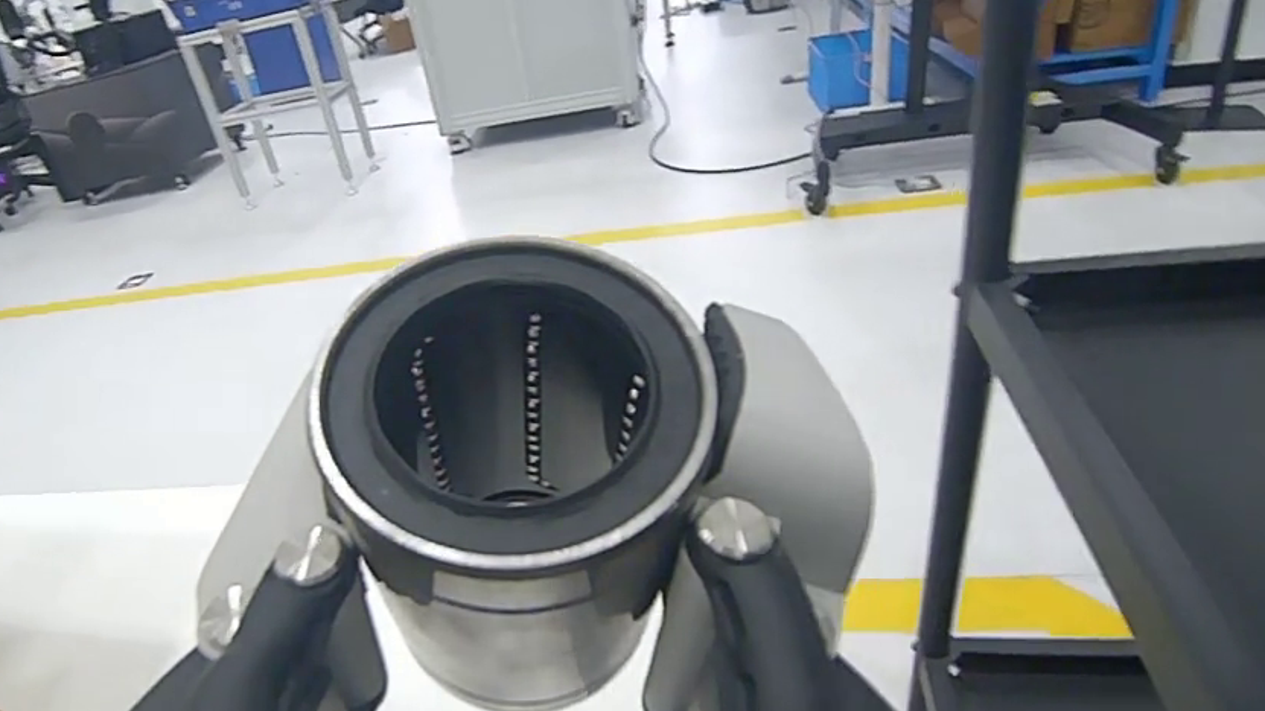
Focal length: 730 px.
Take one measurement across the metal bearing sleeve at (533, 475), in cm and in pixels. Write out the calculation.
Real size ~ 5.2 cm
Endpoints: (316, 367), (678, 548)
Size in the image = sqrt((678 - 316)**2 + (548 - 367)**2) = 405 px
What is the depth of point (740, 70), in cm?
352.1
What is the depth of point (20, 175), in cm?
394.6
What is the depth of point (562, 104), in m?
3.127
